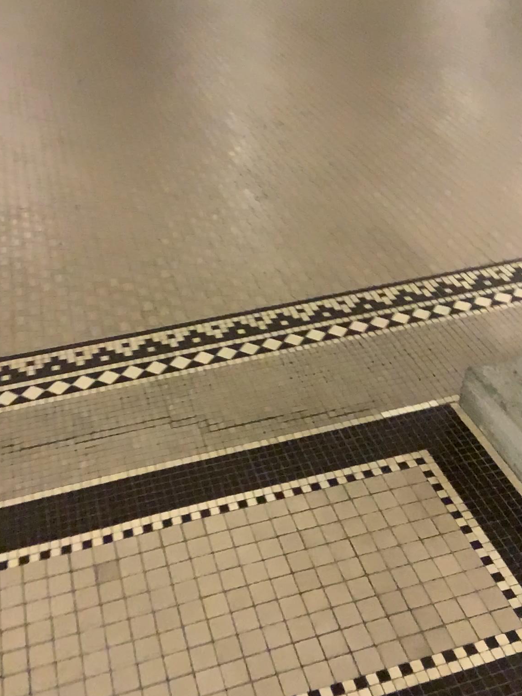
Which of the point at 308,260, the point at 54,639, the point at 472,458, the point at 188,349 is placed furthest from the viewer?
the point at 308,260

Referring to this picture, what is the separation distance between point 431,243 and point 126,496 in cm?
135

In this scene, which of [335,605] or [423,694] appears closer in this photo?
[423,694]

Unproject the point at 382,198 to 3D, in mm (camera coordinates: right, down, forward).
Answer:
(433, -528, 2581)

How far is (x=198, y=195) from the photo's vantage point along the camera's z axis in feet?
8.58

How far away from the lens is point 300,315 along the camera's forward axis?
2.01 meters

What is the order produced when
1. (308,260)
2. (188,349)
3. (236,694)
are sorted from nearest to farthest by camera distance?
(236,694) → (188,349) → (308,260)

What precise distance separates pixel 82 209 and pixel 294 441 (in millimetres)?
1369

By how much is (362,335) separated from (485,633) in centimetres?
87

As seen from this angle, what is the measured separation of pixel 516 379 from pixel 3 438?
1158 mm

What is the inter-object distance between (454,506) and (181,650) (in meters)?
0.61

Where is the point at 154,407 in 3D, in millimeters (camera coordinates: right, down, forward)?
(-255, 142, 1733)

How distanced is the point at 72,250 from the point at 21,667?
1.43 m

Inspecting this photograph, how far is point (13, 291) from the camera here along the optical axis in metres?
2.17

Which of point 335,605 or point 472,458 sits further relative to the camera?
point 472,458

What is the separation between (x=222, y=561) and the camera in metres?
1.38

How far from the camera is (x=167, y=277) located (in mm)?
2190

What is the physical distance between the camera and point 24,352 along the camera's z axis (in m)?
1.91

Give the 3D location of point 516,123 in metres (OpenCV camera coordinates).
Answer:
(1.10, -0.96, 3.14)

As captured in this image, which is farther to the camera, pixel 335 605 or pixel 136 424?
pixel 136 424

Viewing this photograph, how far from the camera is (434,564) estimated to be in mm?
1360

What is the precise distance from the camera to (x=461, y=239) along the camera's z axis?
7.81 ft

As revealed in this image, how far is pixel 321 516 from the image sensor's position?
146cm
